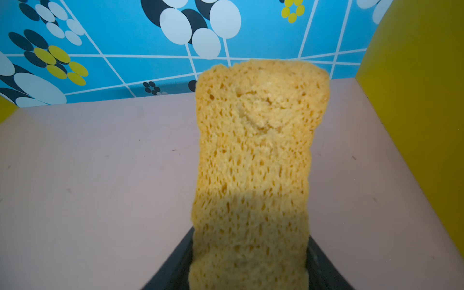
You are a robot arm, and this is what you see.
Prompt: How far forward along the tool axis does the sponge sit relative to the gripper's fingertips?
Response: 0.005 meters

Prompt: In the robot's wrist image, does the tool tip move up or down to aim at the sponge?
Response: Up

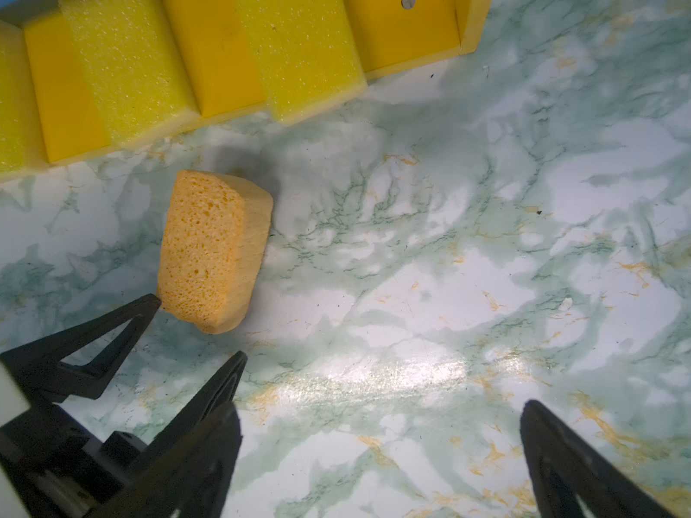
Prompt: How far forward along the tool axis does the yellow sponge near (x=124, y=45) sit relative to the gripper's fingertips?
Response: 0.190 meters

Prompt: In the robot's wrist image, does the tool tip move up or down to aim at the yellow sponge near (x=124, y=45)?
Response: Up

